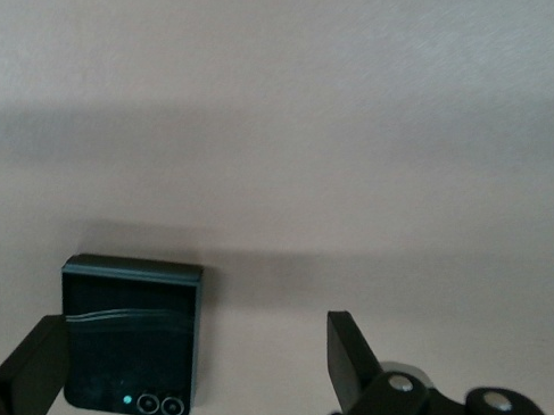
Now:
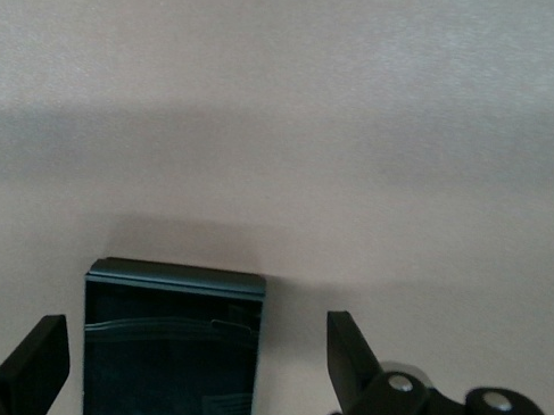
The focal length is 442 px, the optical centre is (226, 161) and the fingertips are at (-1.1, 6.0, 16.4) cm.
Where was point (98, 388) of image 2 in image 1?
[75, 355]
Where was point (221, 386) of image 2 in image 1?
[168, 349]
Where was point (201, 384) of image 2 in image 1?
[154, 351]
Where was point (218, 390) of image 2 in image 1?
[167, 353]
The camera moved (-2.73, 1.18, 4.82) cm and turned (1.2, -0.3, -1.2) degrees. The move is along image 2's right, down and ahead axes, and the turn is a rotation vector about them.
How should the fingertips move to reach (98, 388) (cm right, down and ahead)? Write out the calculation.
In image 1: (75, 355)
Lens distortion: small
Without the rotation = (75, 355) rotated by (-1.2, 0.3, 1.2) degrees = (72, 363)
Disparity in x = 72 - 98 = -26 px
Pixels from centre = 72 - 226 = -154 px
Depth = (focal length * move right - pixels from centre * move ahead) / disparity = (442 * (-2.73) - (-154) * 4.82) / (-26) = (-1206.66 - (-742.28)) / (-26) = -464.38 / (-26) = 17.9 cm
Right of the camera ~ -5.3 cm
Down from the camera ~ 9.3 cm
Offset = (right, down, depth) - fingertips = (-5.3, 9.3, 17.9) - (-1.1, 6.0, 16.4) = (-4.2, 3.3, 1.5) cm
Would the fingertips close on that exact spot? no
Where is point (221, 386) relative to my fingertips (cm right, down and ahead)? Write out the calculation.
In image 1: (168, 349)
Lens distortion: small
Without the rotation = (168, 349) rotated by (-1.2, 0.3, 1.2) degrees = (166, 359)
Disparity in x = 166 - 221 = -55 px
Pixels from centre = 166 - 226 = -60 px
Depth = (focal length * move right - pixels from centre * move ahead) / disparity = (442 * (-2.73) - (-60) * 4.82) / (-55) = (-1206.66 - (-289.2)) / (-55) = -917.46 / (-55) = 16.7 cm
Right of the camera = (x - centre x) * depth / focal length = (221 - 226) * 16.7 / 442 = -0.2 cm
Down from the camera = (y - centre y) * depth / focal length = (386 - 161) * 16.7 / 442 = 8.5 cm
Offset = (right, down, depth) - fingertips = (-0.2, 8.5, 16.7) - (-1.1, 6.0, 16.4) = (0.9, 2.5, 0.3) cm
Would the fingertips close on that exact spot? no
